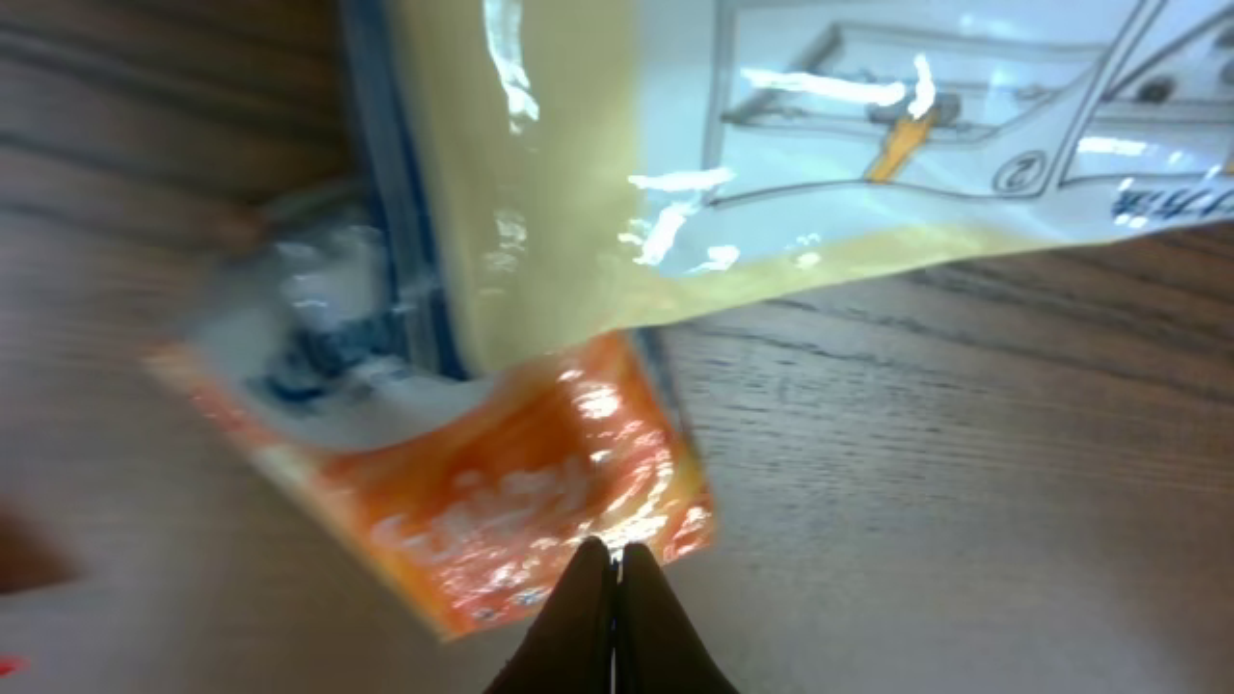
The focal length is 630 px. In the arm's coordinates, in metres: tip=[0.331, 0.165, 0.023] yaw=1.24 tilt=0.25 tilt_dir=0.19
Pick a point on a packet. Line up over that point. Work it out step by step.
Packet: pixel (687, 157)
Where the gripper would land: (602, 519)
Error right in the image ≈ 0.011 m
Error up in the image ≈ 0.059 m
Image right, in the arm's axes = (cos(yaw), sin(yaw)) = (cos(1.24), sin(1.24)) = (0.325, 0.946)
Image up, in the arm's axes = (-sin(yaw), cos(yaw)) = (-0.946, 0.325)
Move = error right × image right + error up × image up = 0.011 × (0.325, 0.946) + 0.059 × (-0.946, 0.325) = (-0.052, 0.030) m
Goal = tip + move = (0.331, 0.165) + (-0.052, 0.030) = (0.279, 0.195) m
Length of the move = √((-0.052)² + 0.030²) = 0.060 m
Lined up before moving (within 0.02 m)? 0.060 ≥ 0.02, so no
